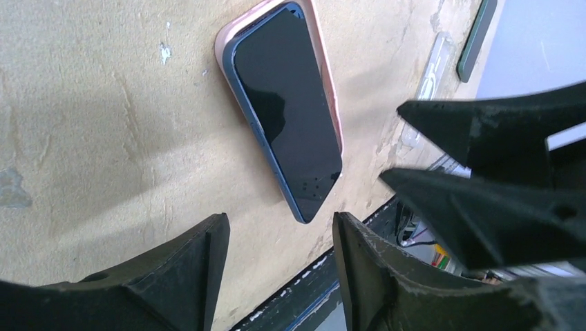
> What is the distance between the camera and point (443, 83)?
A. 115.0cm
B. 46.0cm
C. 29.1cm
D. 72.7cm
B
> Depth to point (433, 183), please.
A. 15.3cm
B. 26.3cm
A
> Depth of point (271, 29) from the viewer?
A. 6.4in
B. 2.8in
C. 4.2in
A
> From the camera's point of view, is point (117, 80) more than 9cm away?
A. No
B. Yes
B
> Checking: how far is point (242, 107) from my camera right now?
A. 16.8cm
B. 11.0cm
A
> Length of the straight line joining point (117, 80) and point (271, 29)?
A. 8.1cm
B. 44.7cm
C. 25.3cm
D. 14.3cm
A
